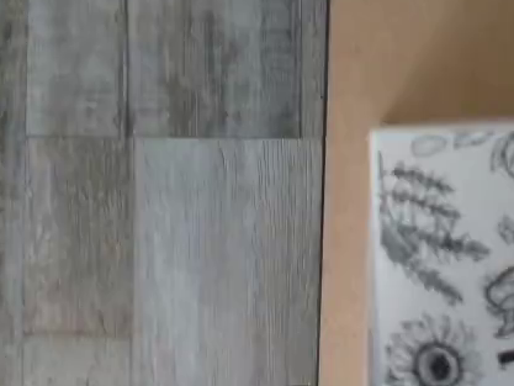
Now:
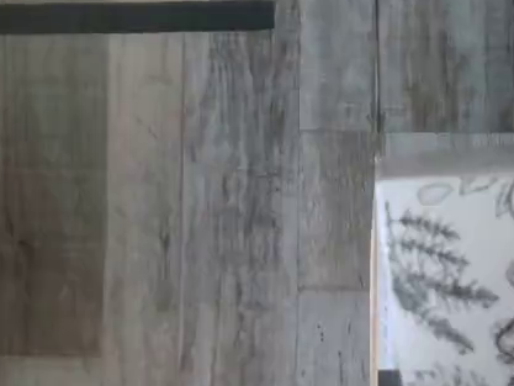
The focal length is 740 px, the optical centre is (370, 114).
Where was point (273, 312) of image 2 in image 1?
out of view
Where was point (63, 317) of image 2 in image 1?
out of view
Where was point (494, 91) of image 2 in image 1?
[273, 87]
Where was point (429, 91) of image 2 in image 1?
[191, 86]
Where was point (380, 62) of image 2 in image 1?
[129, 49]
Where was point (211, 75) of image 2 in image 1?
out of view
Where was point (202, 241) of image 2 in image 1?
out of view
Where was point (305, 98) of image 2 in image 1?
[34, 94]
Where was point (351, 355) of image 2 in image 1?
out of view
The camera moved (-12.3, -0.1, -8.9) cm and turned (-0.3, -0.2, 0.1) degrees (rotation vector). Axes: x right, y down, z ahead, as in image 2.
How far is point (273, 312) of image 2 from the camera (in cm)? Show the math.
In image 1: out of view, so can't triangulate
Estimated depth ~ 45.4 cm
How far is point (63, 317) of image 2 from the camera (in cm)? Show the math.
In image 1: out of view, so can't triangulate
Estimated depth ~ 45.7 cm
